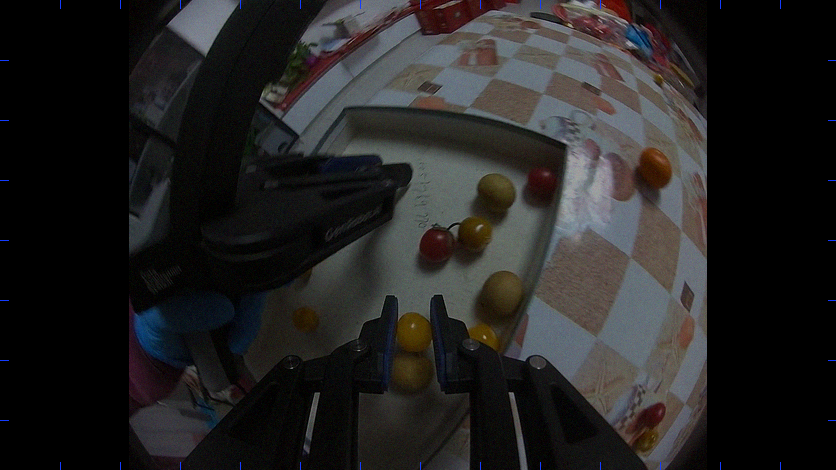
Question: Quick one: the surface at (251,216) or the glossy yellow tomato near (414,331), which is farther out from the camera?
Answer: The glossy yellow tomato near (414,331).

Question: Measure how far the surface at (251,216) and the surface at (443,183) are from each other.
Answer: 0.141m.

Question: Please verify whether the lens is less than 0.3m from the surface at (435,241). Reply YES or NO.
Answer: YES.

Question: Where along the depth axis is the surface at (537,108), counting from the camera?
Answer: 0.164m.

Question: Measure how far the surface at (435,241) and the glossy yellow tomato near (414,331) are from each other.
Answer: 0.057m.

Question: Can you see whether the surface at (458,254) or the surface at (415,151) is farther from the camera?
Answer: The surface at (415,151).

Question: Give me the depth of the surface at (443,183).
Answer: 0.167m.

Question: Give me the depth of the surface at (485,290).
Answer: 0.123m.

